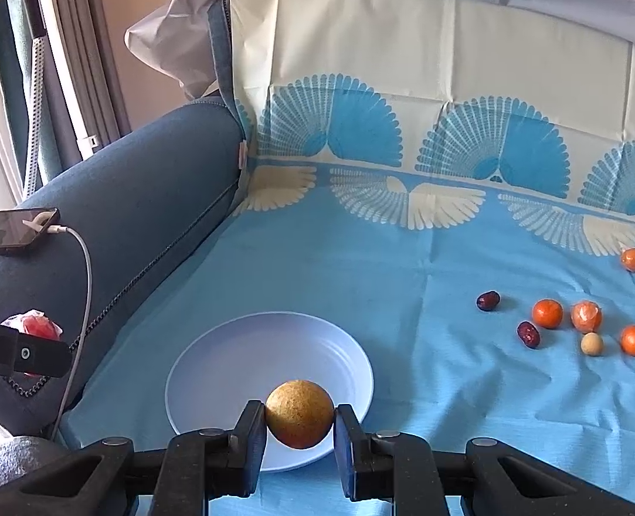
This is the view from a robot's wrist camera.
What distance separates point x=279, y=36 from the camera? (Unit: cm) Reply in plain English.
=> The range from the camera to point x=279, y=36 is 72.3 cm.
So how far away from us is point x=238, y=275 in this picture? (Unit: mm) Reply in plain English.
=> Along the camera's viewing axis, point x=238, y=275 is 577 mm out.
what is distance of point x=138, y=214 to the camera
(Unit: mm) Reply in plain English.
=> Seen from the camera, point x=138, y=214 lies at a depth of 539 mm.
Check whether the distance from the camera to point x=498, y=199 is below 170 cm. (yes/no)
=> yes
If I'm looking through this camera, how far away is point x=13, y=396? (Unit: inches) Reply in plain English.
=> Point x=13, y=396 is at a depth of 13.0 in.
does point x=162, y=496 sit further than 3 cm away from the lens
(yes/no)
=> yes
